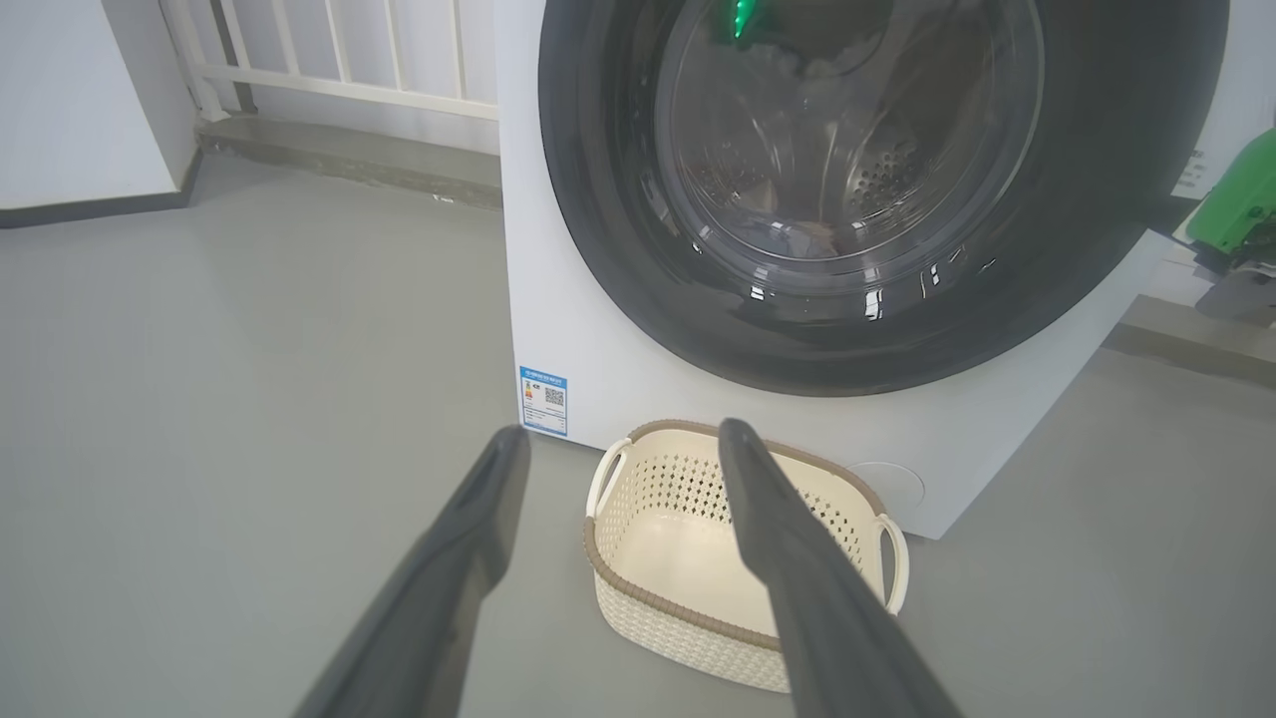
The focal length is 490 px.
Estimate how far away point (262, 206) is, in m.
1.318
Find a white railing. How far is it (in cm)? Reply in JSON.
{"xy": [205, 71], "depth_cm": 143.3}
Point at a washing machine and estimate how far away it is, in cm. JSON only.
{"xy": [839, 187], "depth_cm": 44.7}
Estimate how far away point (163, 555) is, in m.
0.532
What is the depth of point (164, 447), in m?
0.653
